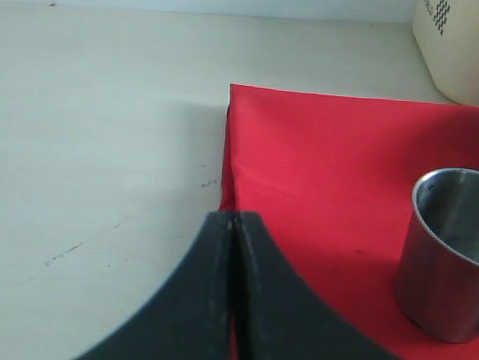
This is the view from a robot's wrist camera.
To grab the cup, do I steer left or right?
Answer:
right
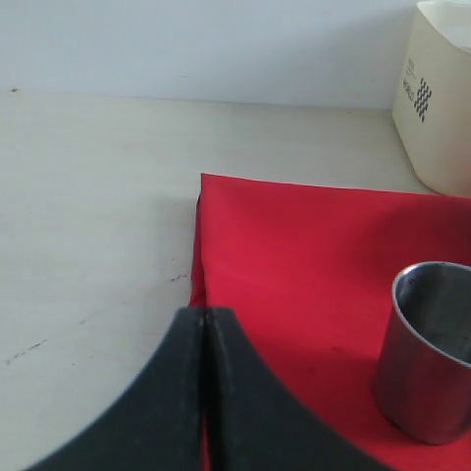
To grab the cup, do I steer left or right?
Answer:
right
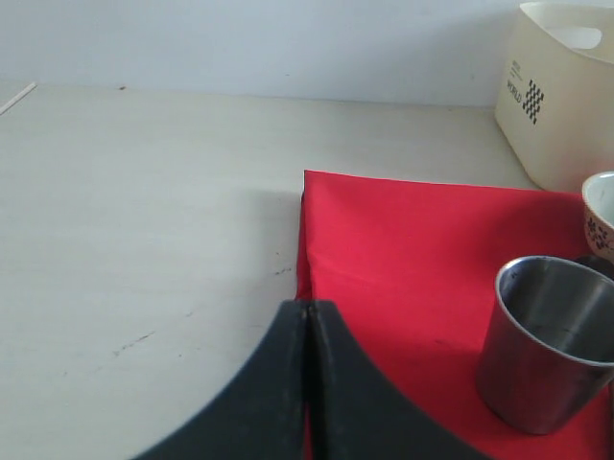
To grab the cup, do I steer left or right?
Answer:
right
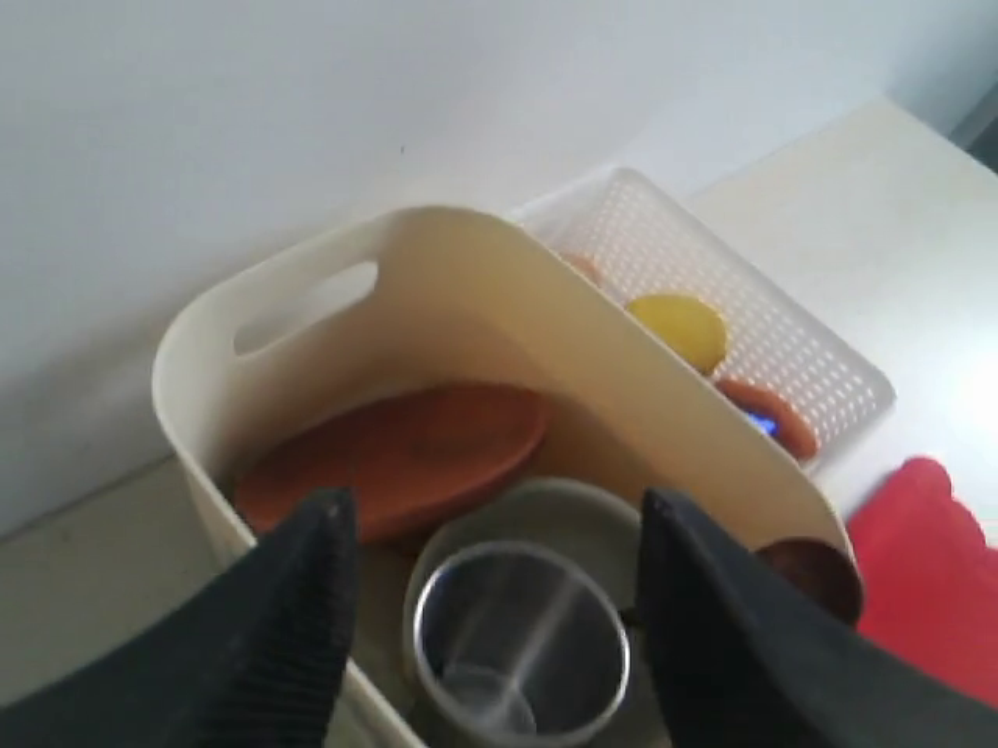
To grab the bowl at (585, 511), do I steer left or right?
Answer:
right
